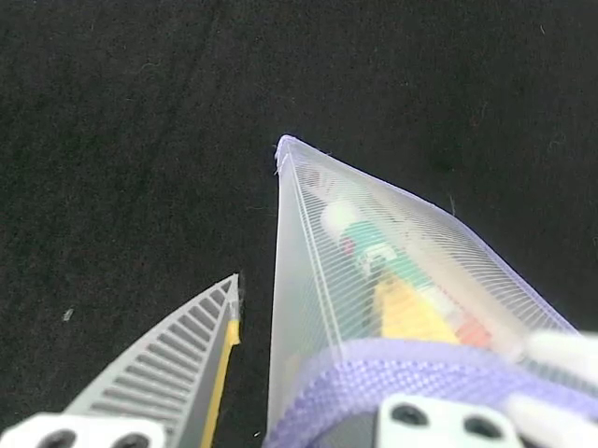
Q1. Between pixel <521, 191> and pixel <220, 108>, what's the distance? I need it in centimetres.
A1. 21.9

Q2. i need the depth for pixel <324, 94>
I need it in centimetres.
A2. 28.9

Q3. depth from camera for pixel <306, 128>
I need it in centimetres.
A3. 28.7

